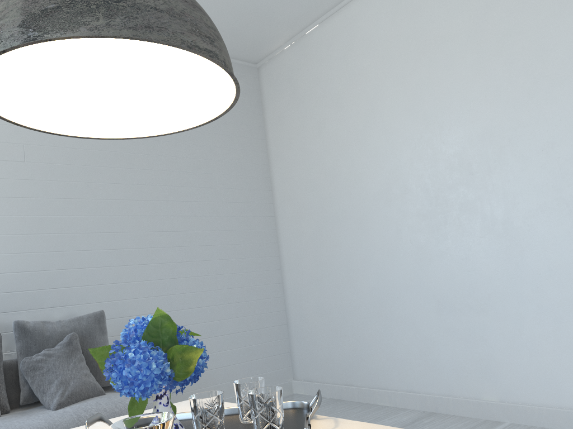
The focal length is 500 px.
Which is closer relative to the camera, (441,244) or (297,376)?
(441,244)

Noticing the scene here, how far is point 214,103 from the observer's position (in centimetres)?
139

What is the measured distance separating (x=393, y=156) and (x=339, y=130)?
0.71 m

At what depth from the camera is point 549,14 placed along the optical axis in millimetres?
3232

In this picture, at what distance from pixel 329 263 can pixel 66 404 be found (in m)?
2.62

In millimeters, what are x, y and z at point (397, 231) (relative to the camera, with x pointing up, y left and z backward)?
(-68, -940, -4197)

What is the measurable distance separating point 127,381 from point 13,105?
0.76 metres

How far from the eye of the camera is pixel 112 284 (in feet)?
14.0

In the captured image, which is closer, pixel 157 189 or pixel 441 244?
pixel 441 244

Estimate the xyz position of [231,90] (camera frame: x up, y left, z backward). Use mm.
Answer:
(346, 142, -1291)

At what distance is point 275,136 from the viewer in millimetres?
5480

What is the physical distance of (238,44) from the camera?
5.19 meters

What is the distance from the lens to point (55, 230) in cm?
405

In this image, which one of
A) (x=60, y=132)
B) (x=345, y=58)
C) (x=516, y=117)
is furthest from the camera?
(x=345, y=58)

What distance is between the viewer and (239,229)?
17.0 feet

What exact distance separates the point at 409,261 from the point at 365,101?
149cm

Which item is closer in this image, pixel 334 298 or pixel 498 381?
pixel 498 381

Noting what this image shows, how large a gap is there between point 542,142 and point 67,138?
12.1 feet

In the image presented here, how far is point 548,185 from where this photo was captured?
3.24 metres

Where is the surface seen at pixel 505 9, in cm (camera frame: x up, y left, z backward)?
(150, -152, -346)

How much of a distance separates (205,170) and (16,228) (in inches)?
72.3

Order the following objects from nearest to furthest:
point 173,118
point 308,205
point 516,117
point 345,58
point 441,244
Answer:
1. point 173,118
2. point 516,117
3. point 441,244
4. point 345,58
5. point 308,205

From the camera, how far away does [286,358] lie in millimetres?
5268
